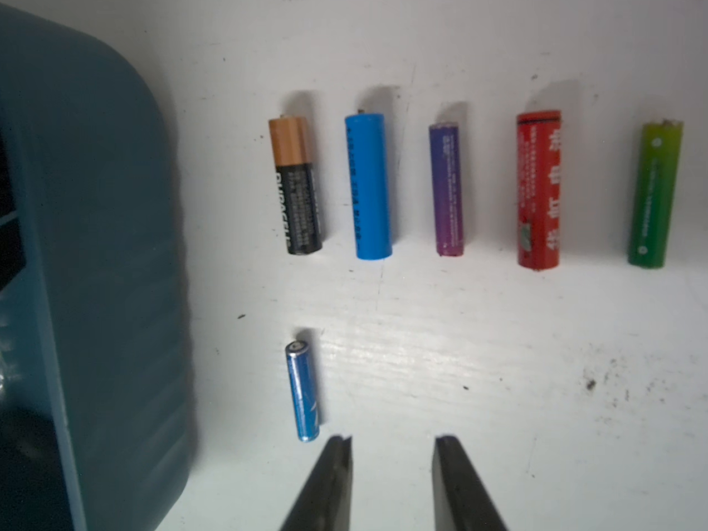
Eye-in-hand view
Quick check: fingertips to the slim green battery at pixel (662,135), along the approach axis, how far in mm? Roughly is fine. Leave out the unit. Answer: 51
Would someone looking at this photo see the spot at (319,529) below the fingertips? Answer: Yep
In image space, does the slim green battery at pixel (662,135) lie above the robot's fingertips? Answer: Yep
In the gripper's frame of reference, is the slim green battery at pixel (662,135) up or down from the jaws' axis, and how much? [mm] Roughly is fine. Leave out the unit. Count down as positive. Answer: -65
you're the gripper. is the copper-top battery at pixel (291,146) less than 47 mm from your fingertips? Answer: Nope
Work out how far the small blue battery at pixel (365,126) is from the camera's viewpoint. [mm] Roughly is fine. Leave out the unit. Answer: 127
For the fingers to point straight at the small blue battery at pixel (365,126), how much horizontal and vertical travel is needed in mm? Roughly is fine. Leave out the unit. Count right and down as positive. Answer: (-7, -65)
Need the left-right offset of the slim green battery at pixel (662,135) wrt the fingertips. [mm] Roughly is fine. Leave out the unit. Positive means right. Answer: 82
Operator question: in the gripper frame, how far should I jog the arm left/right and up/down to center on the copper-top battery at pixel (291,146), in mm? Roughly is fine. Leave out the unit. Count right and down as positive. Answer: (-34, -57)
